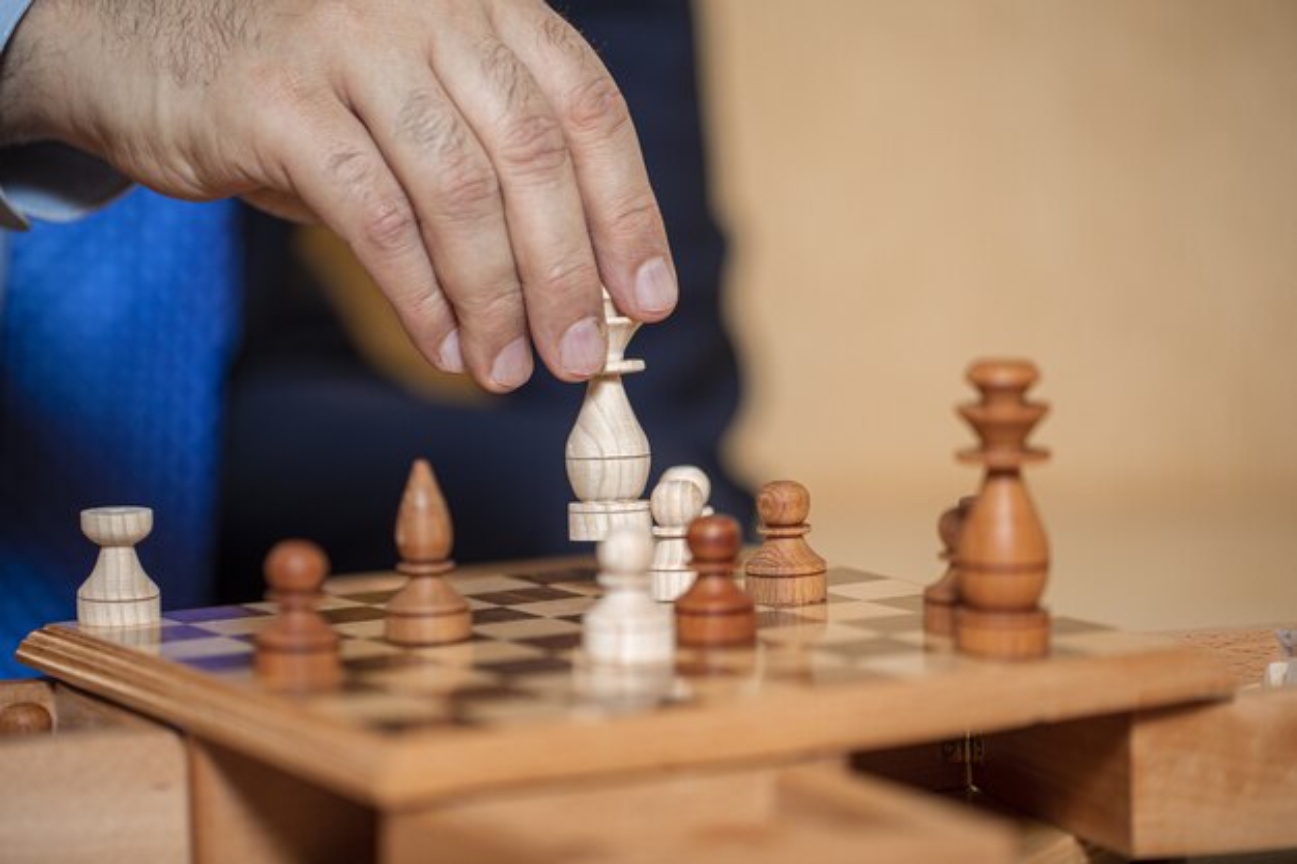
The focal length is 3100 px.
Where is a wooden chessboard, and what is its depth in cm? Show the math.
Pixel: (599, 709)
Edges: (36, 668), (1229, 676)
Span in the image = sqrt((1229 - 36)^2 + (676 - 668)^2) = 1193 px
True span ≈ 27.3 cm
Distance = focal length * true span / span in the image = 3100 * 27.3 / 1193 = 70.9 cm
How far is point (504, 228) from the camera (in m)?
0.895
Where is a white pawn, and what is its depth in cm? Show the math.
Pixel: (628, 606)
Edges: (622, 527), (630, 664)
Span in the image = sqrt((630 - 622)^2 + (664 - 527)^2) = 137 px
True span ≈ 3.2 cm
Distance = focal length * true span / span in the image = 3100 * 3.2 / 137 = 72.4 cm
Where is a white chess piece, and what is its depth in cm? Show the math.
Pixel: (608, 446)
Edges: (601, 539), (606, 293)
Span in the image = sqrt((606 - 601)^2 + (539 - 293)^2) = 246 px
True span ≈ 7.0 cm
Distance = focal length * true span / span in the image = 3100 * 7.0 / 246 = 88.2 cm
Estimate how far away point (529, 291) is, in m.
0.891
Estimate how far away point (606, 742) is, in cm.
65.8
